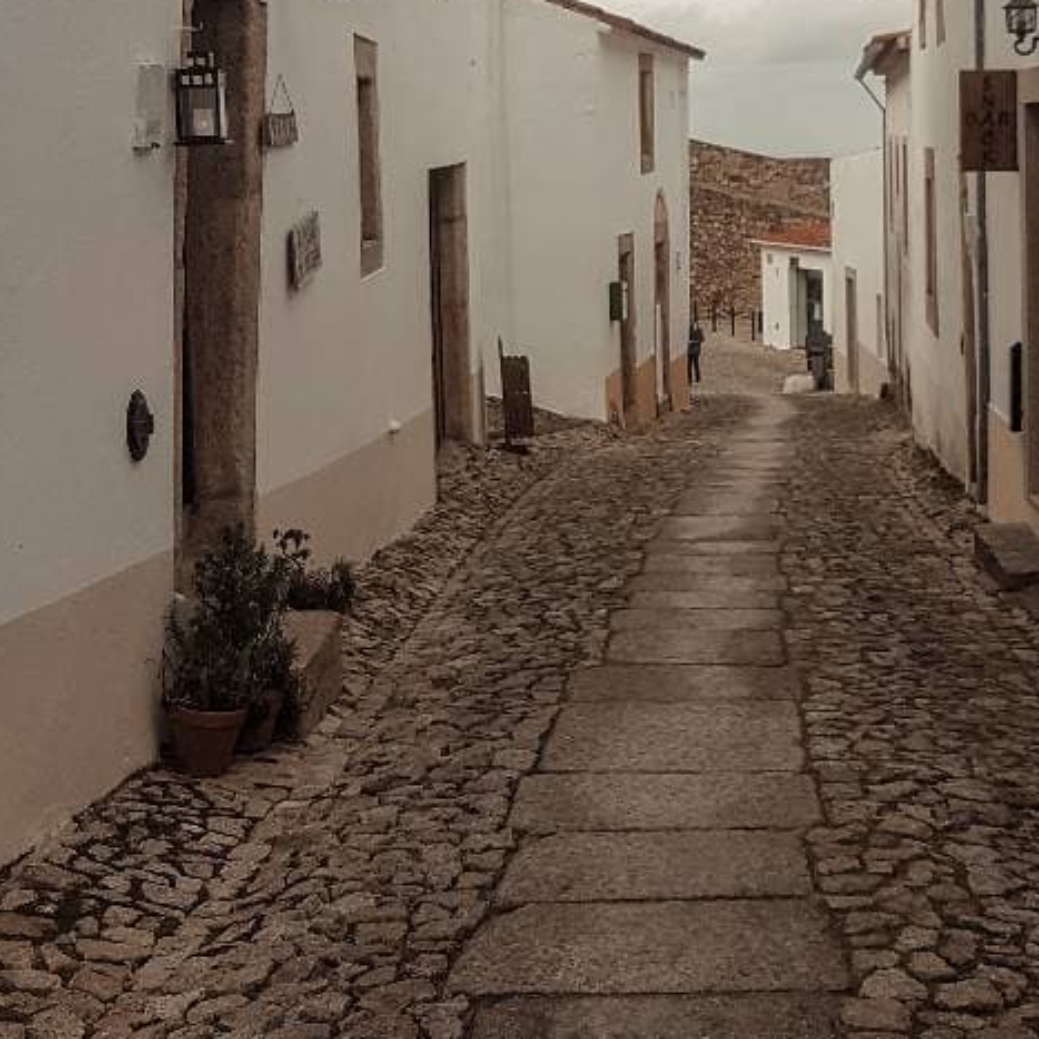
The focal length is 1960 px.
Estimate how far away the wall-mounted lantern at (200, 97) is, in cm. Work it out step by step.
Opposite edges: (199, 56), (202, 148)
Actual size ≈ 30.7 cm
Size in pixels = √((202 − 199)² + (148 − 56)²) = 92 px
Distance = focal length × actual size / size in pixels = 1960 × 30.7 / 92 = 654.0 cm
